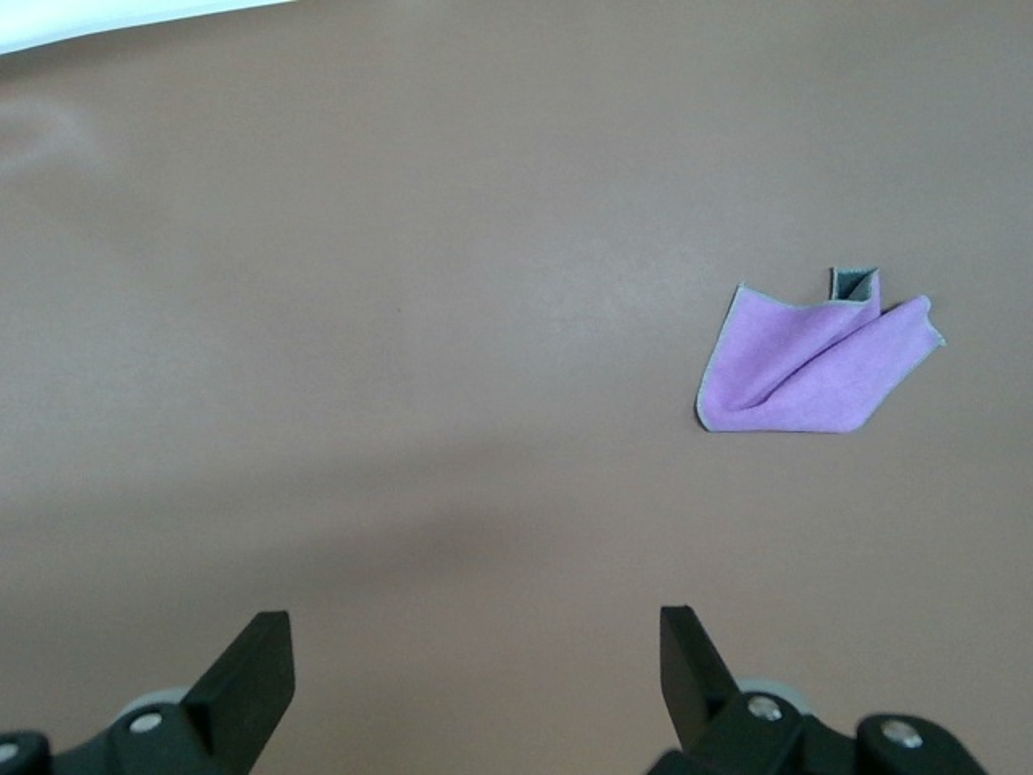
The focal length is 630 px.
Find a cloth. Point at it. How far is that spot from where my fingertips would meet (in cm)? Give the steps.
Where the fingertips would meet: at (479, 617), depth ≈ 16.4 cm
Cloth: at (815, 367), depth ≈ 60.6 cm
Forward = object depth - fingertip depth = 60.6 - 16.4 = 44.2 cm
Right of the fingertips ≈ 29.9 cm
Down from the fingertips ≈ -8.2 cm
Total distance = √(forward² + right² + down²) = √(44.2² + 29.9² + (-8.2)²) = 54.0 cm
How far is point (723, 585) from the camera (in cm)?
62.7
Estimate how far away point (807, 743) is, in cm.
9.9
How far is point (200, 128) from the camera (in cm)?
61.6
